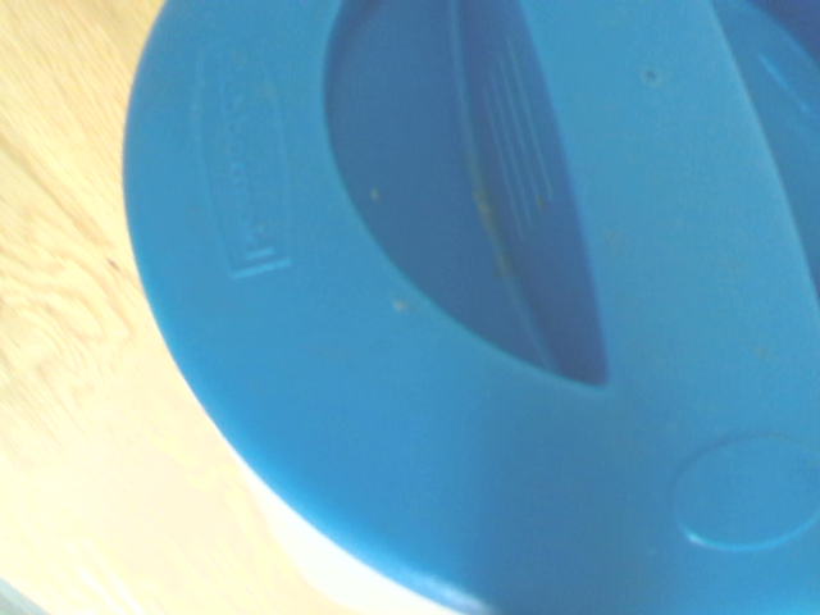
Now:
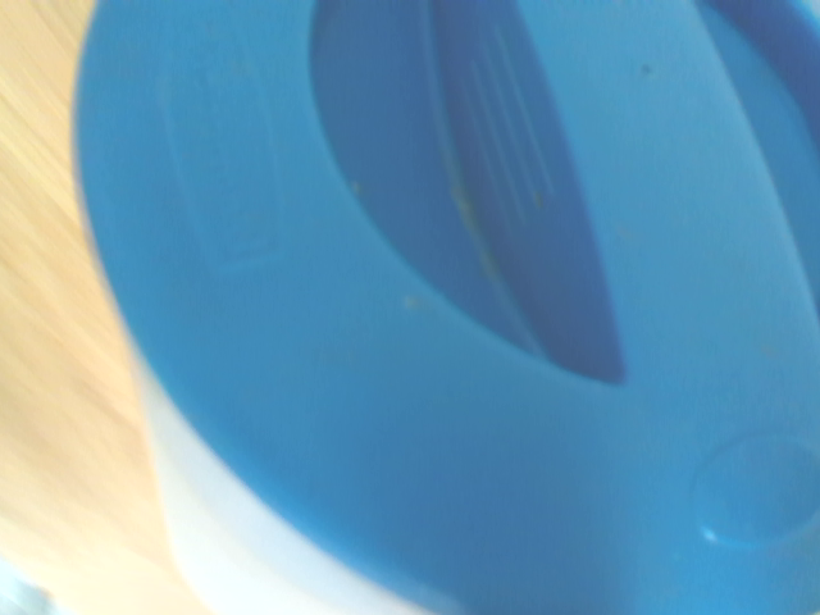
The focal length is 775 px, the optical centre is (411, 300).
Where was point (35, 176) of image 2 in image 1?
out of view
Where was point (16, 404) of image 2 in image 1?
out of view
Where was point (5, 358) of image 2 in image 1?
out of view
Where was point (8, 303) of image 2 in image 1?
out of view
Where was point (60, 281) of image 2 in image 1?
out of view
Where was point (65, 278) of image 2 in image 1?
out of view
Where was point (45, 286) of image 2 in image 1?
out of view
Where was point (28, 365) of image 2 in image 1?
out of view
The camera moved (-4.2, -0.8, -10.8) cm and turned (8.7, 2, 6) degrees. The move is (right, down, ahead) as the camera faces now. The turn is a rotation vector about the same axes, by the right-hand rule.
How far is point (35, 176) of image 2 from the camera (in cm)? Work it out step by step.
Same point in image 1: out of view, so can't triangulate
Estimated depth ≈ 38.1 cm
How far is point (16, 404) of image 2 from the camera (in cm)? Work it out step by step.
Same point in image 1: out of view, so can't triangulate
Estimated depth ≈ 41.7 cm
